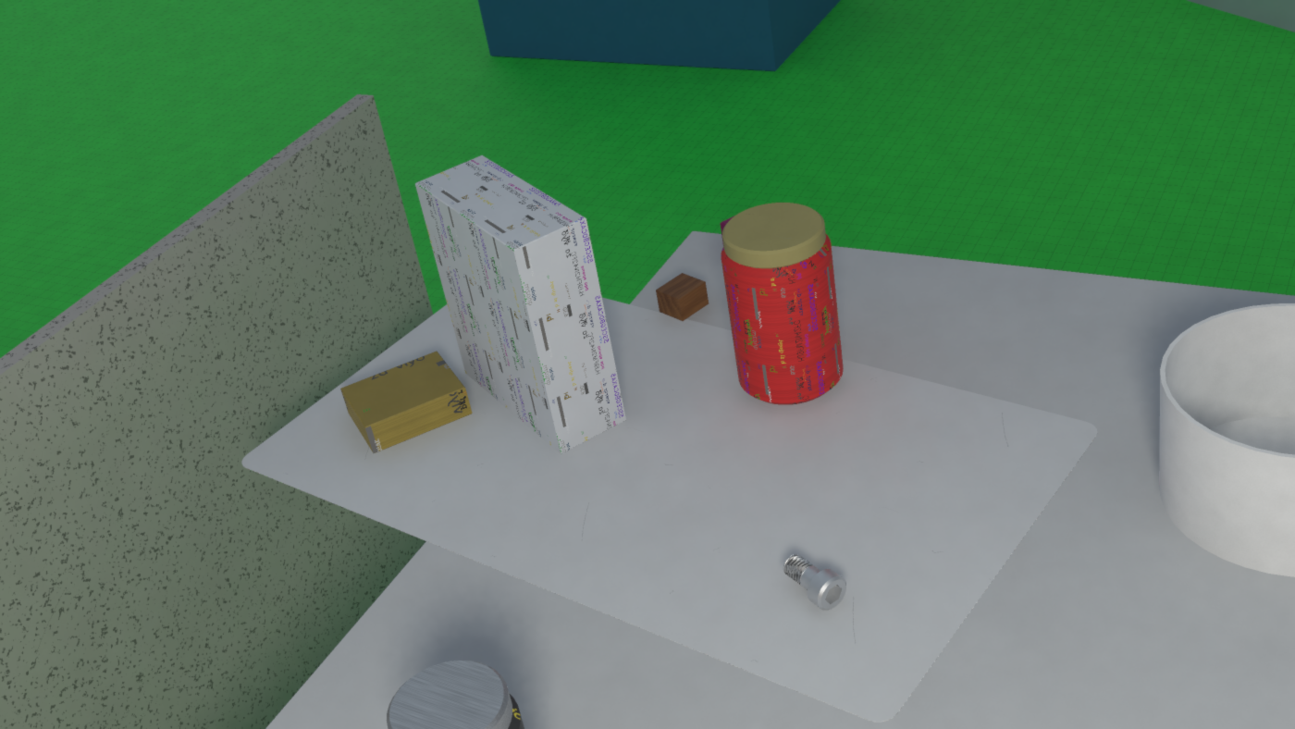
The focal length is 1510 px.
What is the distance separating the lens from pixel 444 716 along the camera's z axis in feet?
2.54

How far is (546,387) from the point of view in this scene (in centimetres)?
112.4

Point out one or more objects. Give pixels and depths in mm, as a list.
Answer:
- bolt [816, 582]: 965 mm

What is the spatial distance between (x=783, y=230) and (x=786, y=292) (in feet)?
0.15

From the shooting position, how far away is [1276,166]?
301.9cm

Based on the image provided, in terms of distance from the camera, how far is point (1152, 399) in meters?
1.10

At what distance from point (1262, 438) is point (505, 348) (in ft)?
1.81

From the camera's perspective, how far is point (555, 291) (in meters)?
1.09

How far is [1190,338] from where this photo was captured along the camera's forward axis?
100.9 centimetres

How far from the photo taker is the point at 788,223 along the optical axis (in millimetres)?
1120

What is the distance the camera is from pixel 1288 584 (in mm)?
933

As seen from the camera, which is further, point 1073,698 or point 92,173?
point 92,173

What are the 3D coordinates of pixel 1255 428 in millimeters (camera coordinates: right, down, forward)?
(425, 45, 1053)

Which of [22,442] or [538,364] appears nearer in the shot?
[538,364]

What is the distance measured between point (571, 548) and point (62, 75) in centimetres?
403.9

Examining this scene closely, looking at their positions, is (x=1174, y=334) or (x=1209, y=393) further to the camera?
(x=1174, y=334)

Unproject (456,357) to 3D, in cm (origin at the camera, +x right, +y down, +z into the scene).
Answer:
(-16.5, -0.6, 129.9)

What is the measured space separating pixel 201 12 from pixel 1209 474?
4494mm
